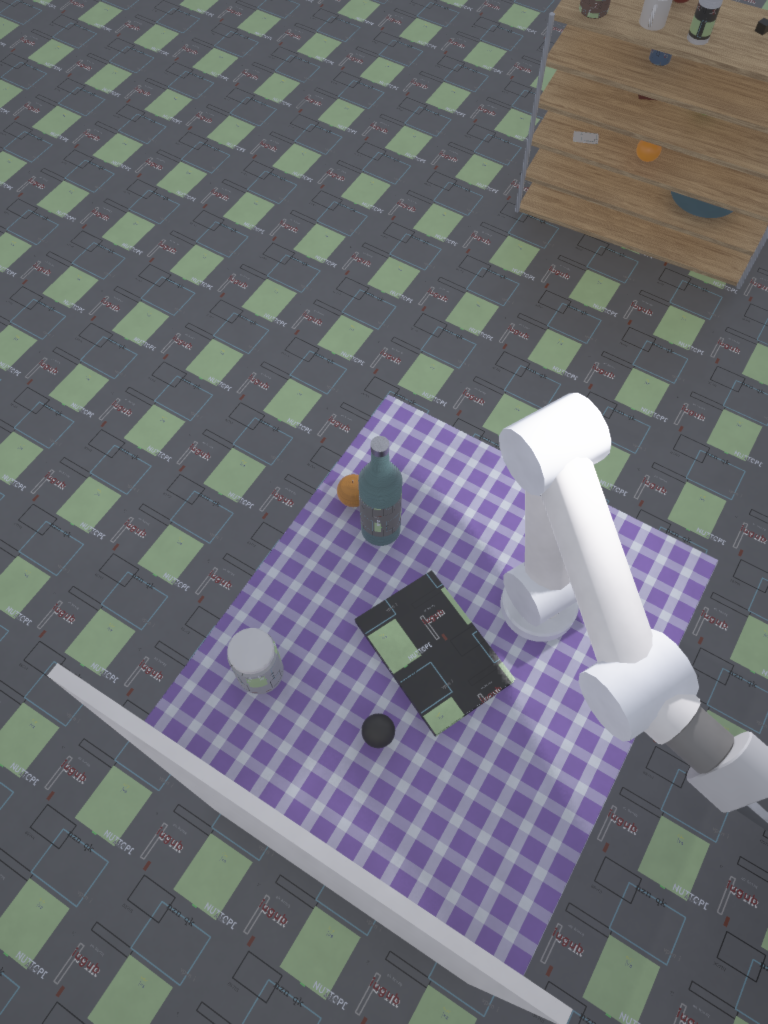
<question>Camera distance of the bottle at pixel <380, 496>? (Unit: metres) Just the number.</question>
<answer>1.40</answer>
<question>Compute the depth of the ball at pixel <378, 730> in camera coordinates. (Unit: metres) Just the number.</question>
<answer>1.36</answer>
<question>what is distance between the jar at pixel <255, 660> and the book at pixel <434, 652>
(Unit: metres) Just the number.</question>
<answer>0.32</answer>
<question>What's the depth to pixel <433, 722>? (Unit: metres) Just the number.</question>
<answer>1.40</answer>
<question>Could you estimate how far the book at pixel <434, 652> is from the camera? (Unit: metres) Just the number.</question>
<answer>1.46</answer>
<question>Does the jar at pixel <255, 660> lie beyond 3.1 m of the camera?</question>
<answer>no</answer>
